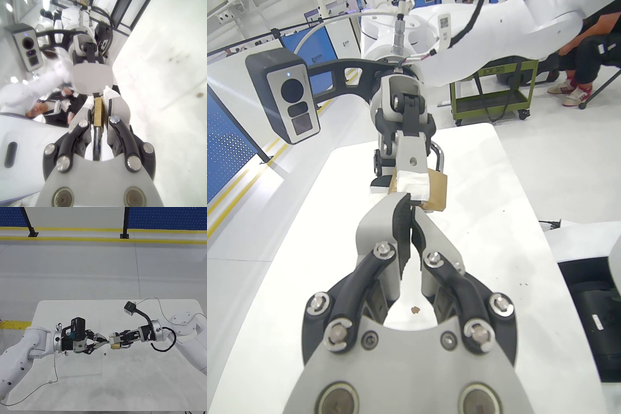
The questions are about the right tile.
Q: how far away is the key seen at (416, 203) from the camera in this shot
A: About 130 mm
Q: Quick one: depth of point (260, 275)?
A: About 1165 mm
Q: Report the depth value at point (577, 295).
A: About 539 mm
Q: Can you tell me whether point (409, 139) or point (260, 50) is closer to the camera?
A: Point (409, 139)
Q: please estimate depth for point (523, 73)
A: About 1808 mm
